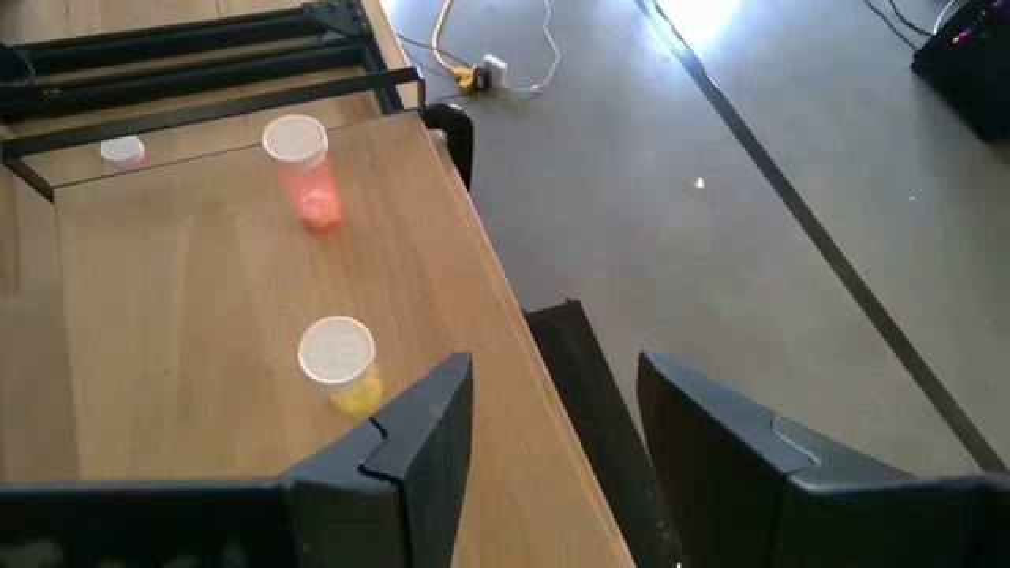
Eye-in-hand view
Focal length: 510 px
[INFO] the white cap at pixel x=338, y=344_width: 2.7 centimetres
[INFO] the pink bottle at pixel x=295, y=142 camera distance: 22.1 centimetres
